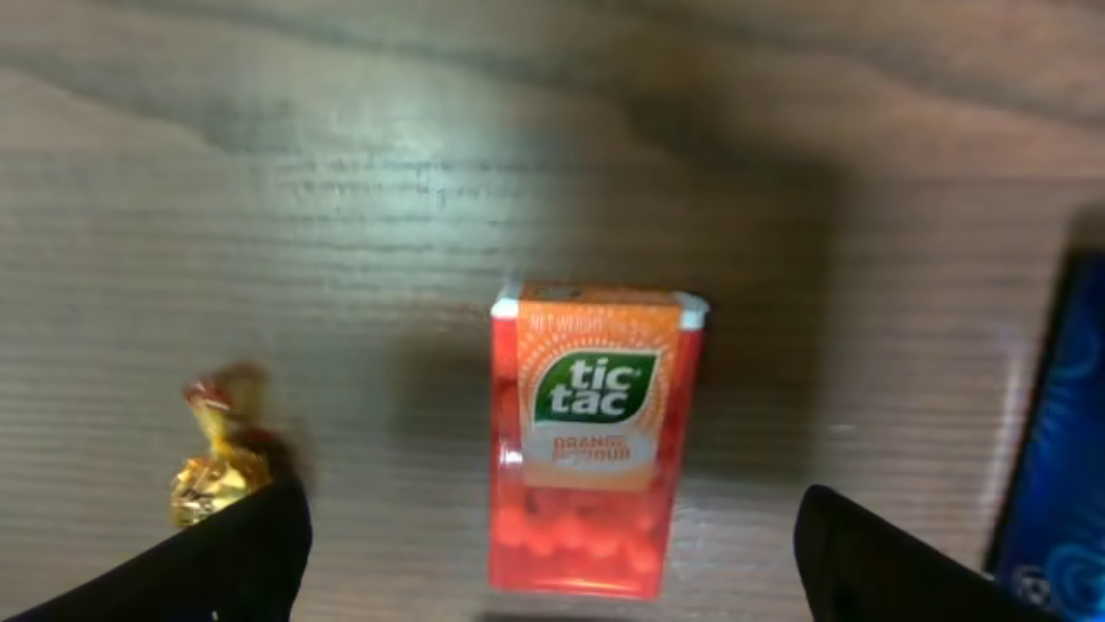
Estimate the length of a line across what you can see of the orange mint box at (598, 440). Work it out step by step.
Actual size: about 3.7 cm
Edges: (493, 433), (681, 446)
Size in pixels = sqrt((681 - 493)^2 + (446 - 433)^2) = 188 px
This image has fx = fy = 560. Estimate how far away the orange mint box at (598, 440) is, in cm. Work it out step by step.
Depth = focal length * actual size / size in pixels = 560 * 3.7 / 188 = 11.0 cm
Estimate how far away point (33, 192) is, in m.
0.11
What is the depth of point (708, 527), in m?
0.12
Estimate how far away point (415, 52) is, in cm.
10.0
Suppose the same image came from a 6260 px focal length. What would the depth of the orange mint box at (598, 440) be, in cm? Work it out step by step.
Depth = focal length * actual size / size in pixels = 6260 * 3.7 / 188 = 123.2 cm
